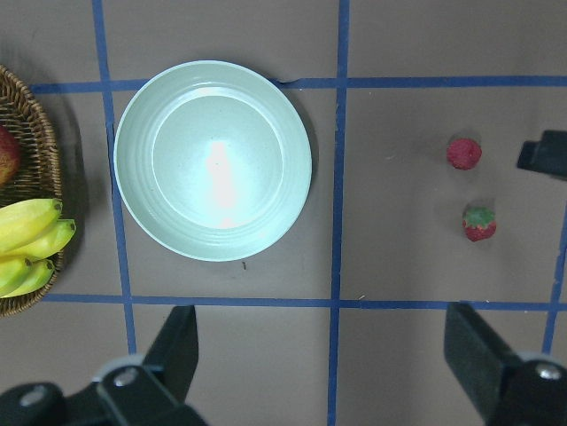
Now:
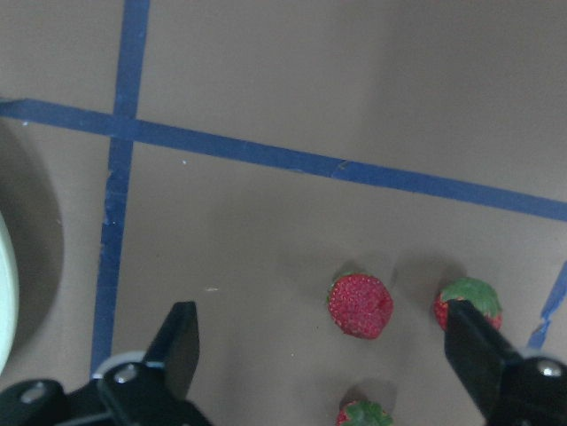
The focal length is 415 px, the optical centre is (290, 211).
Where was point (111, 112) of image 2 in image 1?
[335, 76]
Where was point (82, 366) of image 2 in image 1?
[329, 211]
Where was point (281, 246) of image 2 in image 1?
[421, 128]
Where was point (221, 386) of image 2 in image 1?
[399, 214]
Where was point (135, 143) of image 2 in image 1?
[347, 89]
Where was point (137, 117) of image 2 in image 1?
[347, 76]
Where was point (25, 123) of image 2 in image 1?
[300, 89]
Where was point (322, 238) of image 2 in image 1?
[441, 120]
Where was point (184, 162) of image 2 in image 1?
[370, 93]
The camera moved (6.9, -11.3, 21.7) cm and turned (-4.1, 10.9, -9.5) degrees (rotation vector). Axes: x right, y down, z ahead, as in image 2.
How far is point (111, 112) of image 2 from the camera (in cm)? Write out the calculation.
Match in image 1: (335, 76)
Lens distortion: small
Without the rotation = (335, 76) rotated by (4.1, -10.9, 9.5) degrees = (281, 47)
Disparity in x = 281 - 111 = 170 px
Pixels from centre = 281 - 290 = -9 px
Depth = (focal length * move right - pixels from centre * move ahead) / disparity = (415 * 6.9 - (-9) * 21.7) / 170 = (2863.5 - (-195.3)) / 170 = 3058.8 / 170 = 18.0 cm
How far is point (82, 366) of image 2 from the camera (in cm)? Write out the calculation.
Match in image 1: (329, 211)
Lens distortion: small
Without the rotation = (329, 211) rotated by (4.1, -10.9, 9.5) degrees = (252, 181)
Disparity in y = 181 - 366 = -185 px
Pixels from centre = 181 - 211 = -30 px
Depth = (focal length * move down - pixels from centre * move ahead) / disparity = (415 * (-11.3) - (-30) * 21.7) / (-185) = (-4689.5 - (-651)) / (-185) = -4038.5 / (-185) = 21.8 cm
